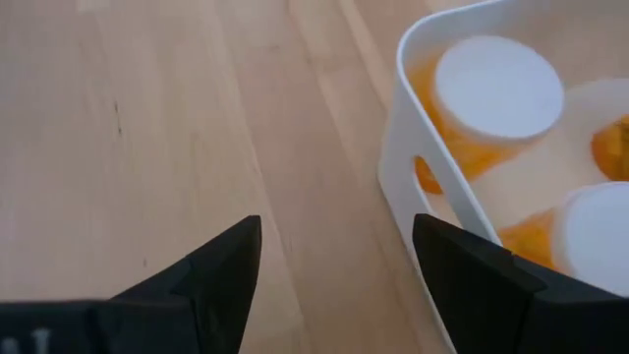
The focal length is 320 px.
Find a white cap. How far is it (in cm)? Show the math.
Position in the image: (498, 88)
Edge pixels: (435, 74), (562, 105)
Apparent span = sqrt((562 - 435)^2 + (105 - 74)^2) = 131 px
Physical span: about 4.2 cm
Distance = focal length * physical span / apparent span = 320 * 4.2 / 131 = 10.3 cm
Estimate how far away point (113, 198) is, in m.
0.171
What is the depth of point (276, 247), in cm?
16.1
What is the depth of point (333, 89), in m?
0.196
